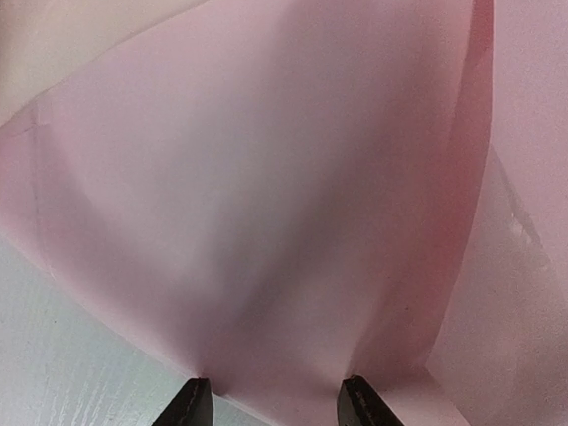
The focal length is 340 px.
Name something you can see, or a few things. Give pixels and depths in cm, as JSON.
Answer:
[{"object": "pink sheet", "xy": [261, 202], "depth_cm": 9.2}]

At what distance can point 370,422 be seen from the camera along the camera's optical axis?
69mm

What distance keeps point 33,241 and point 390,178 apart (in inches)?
5.16

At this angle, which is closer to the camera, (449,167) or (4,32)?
(449,167)

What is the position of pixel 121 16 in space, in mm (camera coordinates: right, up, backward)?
(-57, 70, -98)

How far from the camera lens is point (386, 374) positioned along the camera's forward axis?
90mm

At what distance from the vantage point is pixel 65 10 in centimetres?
10.2

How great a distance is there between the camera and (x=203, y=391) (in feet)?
0.28

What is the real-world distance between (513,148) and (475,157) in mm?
14

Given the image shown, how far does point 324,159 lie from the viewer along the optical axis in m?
0.09

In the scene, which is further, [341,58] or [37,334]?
[37,334]

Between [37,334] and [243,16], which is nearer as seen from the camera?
[243,16]

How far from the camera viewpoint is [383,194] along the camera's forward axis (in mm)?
87

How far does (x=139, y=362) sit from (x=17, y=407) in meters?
0.11

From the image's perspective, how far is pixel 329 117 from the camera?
0.09 meters

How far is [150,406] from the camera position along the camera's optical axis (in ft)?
0.35

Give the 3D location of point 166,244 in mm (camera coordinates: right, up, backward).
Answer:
(-36, -10, -100)
